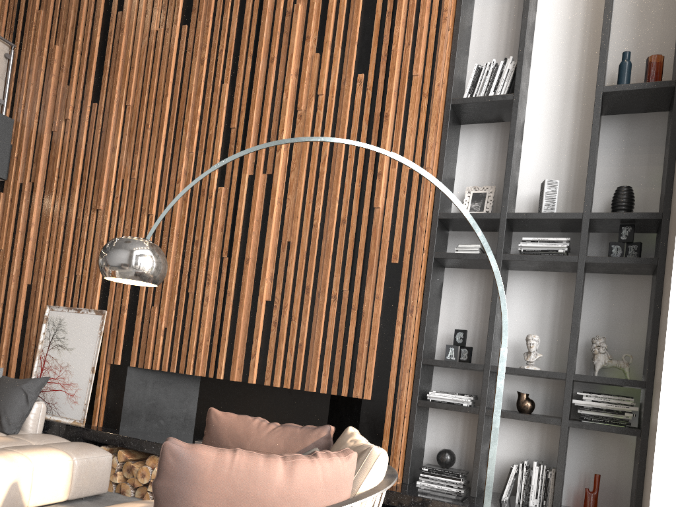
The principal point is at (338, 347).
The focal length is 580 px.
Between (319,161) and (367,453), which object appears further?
(319,161)

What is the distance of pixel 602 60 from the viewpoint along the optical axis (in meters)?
3.68

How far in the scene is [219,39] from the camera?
4757 millimetres

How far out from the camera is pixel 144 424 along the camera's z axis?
4.95 metres

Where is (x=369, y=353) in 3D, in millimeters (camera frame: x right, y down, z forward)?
(216, 41, 3974)

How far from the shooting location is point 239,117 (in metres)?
4.61

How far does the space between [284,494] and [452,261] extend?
254 centimetres

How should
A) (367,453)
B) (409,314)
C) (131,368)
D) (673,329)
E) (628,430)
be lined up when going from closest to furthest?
(367,453) → (673,329) → (628,430) → (409,314) → (131,368)

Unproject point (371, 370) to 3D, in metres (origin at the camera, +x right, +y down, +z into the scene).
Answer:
(0.23, 0.15, 3.96)

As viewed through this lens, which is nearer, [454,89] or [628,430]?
[628,430]

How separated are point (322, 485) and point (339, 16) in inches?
144

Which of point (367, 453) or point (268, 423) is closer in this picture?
point (367, 453)

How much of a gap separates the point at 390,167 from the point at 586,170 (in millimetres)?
1350

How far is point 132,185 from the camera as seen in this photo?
4.99m

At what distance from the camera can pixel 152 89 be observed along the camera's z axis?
4974 mm

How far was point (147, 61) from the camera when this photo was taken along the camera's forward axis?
16.5ft

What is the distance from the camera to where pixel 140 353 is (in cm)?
481

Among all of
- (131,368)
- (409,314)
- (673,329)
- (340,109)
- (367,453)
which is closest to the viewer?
(367,453)

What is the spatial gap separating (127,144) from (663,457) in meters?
4.73

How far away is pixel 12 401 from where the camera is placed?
4.64m

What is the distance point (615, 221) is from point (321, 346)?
2.09m

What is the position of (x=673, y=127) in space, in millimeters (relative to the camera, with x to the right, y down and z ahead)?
(2026, -1327, 3488)

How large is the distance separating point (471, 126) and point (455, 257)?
1121 mm
